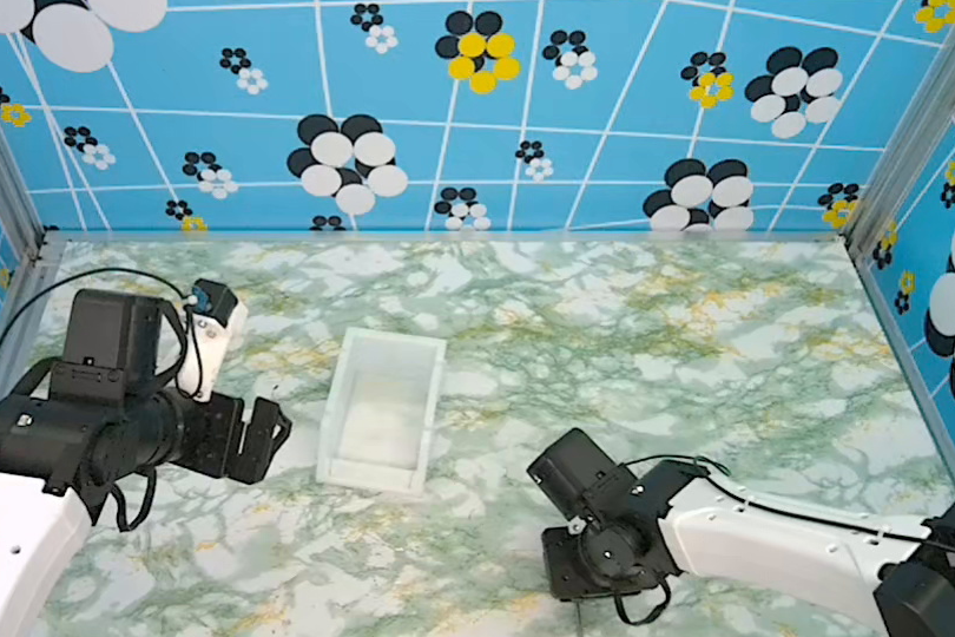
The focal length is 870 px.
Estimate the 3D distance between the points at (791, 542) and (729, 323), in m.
0.628
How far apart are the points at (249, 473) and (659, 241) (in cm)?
78.1
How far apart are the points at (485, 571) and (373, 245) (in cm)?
49.3
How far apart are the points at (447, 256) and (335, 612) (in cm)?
51.9
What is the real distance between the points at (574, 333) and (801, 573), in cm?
58.6
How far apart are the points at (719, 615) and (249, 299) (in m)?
0.675
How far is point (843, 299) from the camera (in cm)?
115.1
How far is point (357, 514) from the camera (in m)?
0.962
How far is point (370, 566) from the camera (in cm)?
92.1
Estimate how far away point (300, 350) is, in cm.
110.4
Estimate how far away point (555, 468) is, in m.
0.753
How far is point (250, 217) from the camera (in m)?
1.247
